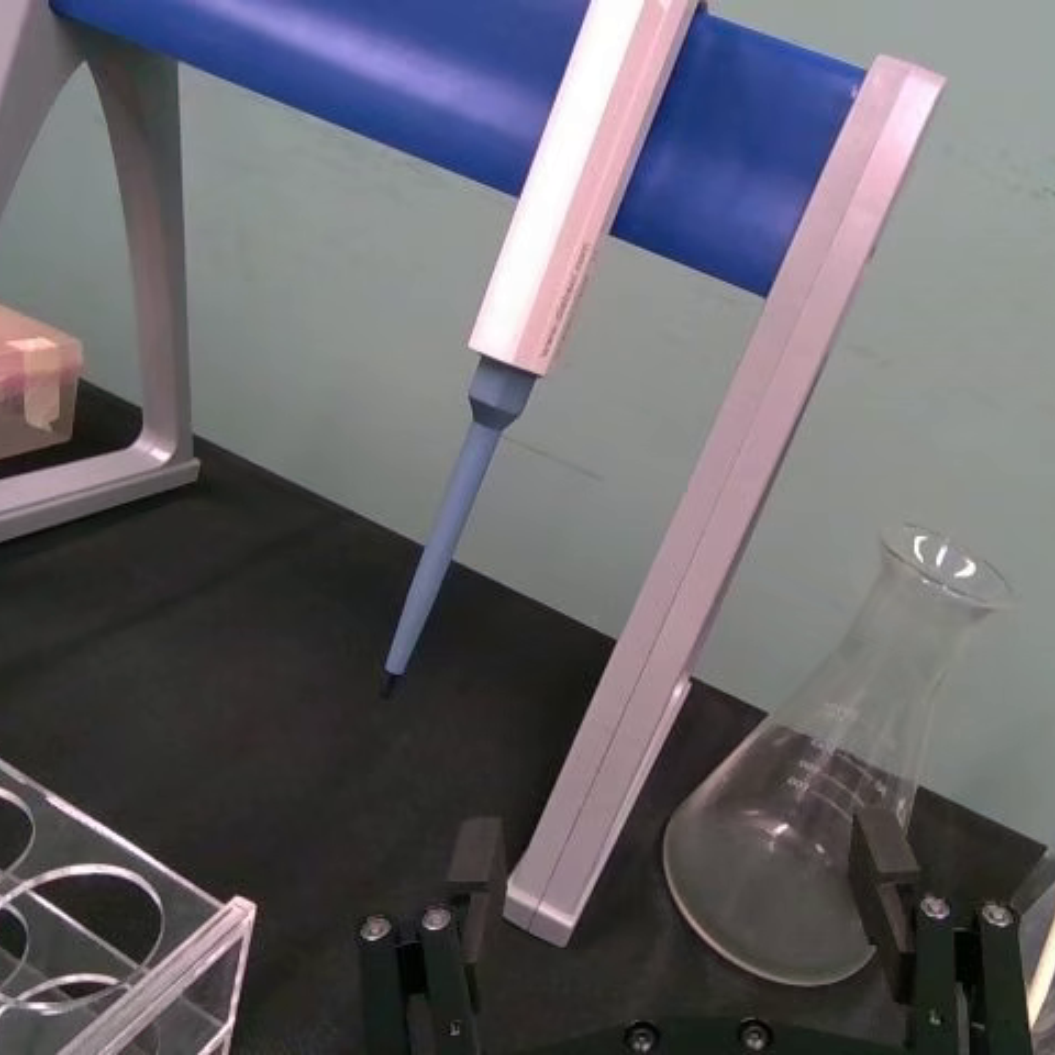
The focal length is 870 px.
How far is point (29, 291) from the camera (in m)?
0.859
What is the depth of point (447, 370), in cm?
72.7
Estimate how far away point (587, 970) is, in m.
0.271
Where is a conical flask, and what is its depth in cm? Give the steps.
Location: (840, 772)
Edge pixels: (741, 971), (900, 535)
Apparent size = √((900 - 741)² + (971 - 535)²) = 464 px
Physical size ≈ 15.3 cm
Depth = focal length × physical size / apparent size = 870 × 15.3 / 464 = 28.7 cm
